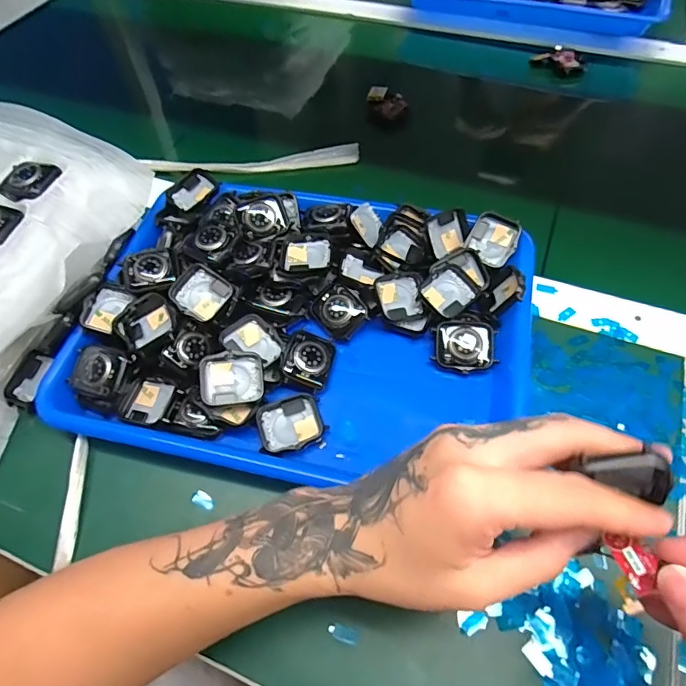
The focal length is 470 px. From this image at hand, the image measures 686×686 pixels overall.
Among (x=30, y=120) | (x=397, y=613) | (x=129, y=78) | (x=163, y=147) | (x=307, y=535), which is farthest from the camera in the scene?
(x=163, y=147)

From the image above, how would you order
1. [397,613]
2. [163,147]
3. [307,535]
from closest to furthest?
[307,535]
[397,613]
[163,147]

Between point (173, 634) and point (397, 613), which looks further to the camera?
point (397, 613)

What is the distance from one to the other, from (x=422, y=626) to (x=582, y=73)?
612mm

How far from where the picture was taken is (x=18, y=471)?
13.19 inches

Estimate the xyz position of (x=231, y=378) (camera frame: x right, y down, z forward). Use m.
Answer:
(-0.079, 0.025, 0.335)

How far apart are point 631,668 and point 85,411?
38.7 centimetres

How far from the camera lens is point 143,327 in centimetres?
35.2

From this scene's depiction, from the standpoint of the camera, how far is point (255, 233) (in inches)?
15.38

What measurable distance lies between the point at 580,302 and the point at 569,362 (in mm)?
60

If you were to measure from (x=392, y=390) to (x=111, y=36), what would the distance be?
0.86 meters

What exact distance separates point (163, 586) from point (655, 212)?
5.800 ft

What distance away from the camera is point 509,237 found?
0.39 m

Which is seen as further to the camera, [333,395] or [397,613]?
[333,395]

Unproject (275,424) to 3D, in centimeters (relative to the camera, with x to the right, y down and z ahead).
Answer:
(-4.8, 5.8, 33.5)

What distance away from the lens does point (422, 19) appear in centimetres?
63.6

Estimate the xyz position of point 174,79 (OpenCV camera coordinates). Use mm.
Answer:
(-315, -493, 882)

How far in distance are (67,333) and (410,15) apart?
0.60m

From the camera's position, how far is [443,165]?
43.48 inches

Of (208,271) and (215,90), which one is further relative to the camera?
(215,90)

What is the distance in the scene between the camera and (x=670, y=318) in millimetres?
375

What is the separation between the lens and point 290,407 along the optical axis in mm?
342

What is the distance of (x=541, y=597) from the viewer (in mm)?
278
